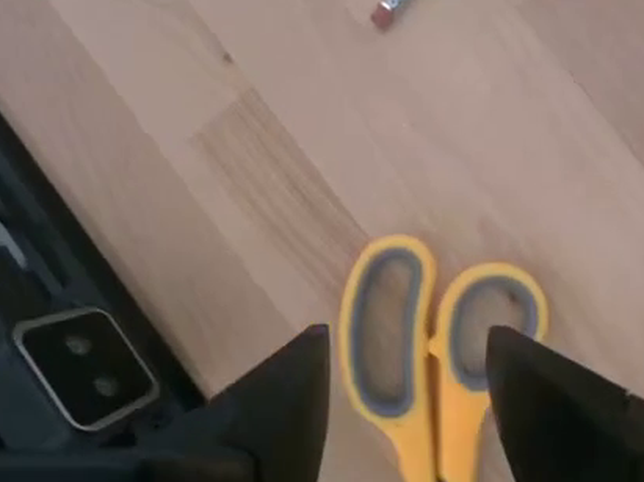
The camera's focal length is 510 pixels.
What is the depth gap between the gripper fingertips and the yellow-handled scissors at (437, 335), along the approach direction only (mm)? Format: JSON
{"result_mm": 66}

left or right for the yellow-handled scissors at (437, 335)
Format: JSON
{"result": "right"}

